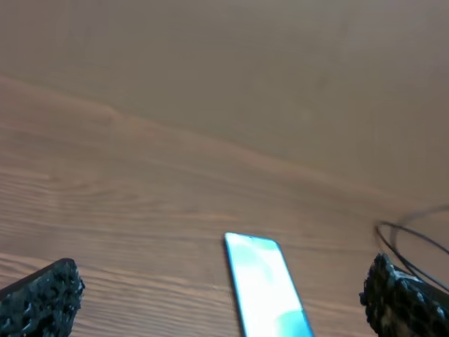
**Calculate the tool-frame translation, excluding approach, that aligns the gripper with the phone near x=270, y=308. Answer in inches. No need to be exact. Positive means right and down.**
[2, 8]

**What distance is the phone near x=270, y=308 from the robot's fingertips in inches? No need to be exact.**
10

